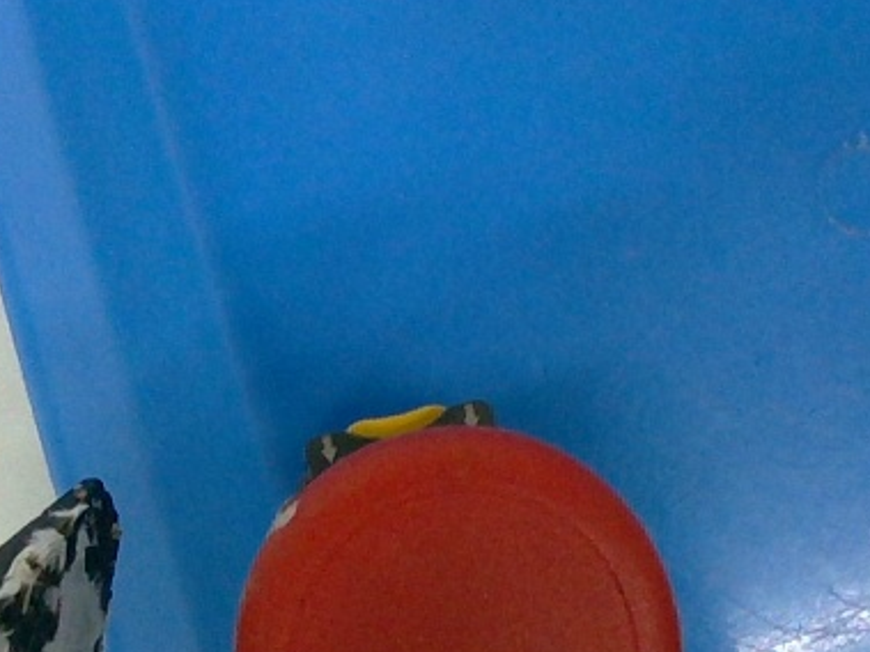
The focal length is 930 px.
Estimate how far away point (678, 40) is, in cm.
16.3
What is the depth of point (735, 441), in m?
0.153
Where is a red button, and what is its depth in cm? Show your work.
Pixel: (460, 643)
Opposite edges: (239, 627), (676, 627)
Size in the image = 676 - 239 = 437 px
Physical size: about 3.7 cm
Depth = focal length * physical size / size in the image = 930 * 3.7 / 437 = 7.9 cm
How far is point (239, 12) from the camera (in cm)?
16.1
